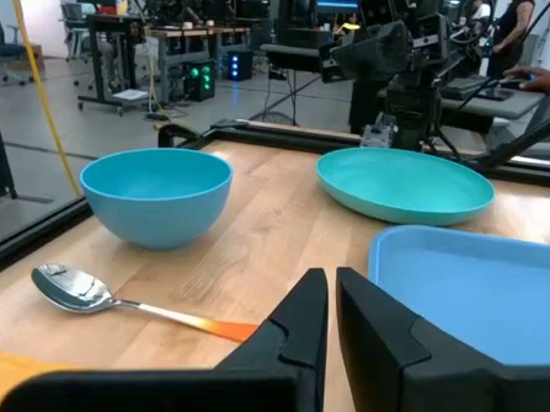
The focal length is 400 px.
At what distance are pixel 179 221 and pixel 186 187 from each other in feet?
0.38

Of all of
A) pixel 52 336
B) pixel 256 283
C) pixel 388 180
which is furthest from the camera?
pixel 388 180

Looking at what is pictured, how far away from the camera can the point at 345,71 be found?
541 millimetres

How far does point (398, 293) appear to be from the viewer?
0.38 meters

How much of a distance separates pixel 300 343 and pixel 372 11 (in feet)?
1.89

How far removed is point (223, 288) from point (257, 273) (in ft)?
0.14

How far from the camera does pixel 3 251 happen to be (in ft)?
1.26

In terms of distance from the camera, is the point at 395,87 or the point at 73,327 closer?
the point at 73,327

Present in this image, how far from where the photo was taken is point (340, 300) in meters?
0.10

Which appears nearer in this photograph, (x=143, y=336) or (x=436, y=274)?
(x=143, y=336)

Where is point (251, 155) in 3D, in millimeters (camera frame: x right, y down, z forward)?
(-43, -94, 751)

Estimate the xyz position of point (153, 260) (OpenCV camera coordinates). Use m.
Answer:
(-0.125, 0.056, 0.413)

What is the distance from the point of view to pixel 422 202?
23.24 inches

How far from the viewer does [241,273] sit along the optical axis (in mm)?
402

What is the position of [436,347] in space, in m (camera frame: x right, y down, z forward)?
(0.026, 0.023, 0.062)

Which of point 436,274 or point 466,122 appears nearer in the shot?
point 436,274

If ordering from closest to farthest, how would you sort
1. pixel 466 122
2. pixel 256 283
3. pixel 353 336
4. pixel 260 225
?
1. pixel 353 336
2. pixel 256 283
3. pixel 260 225
4. pixel 466 122

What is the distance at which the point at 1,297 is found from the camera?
0.34 metres

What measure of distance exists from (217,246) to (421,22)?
39.2 cm

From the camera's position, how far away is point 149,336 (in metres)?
0.32

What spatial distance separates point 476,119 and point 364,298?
1168 mm

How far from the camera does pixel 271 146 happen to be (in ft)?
2.67

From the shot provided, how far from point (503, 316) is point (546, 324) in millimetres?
38
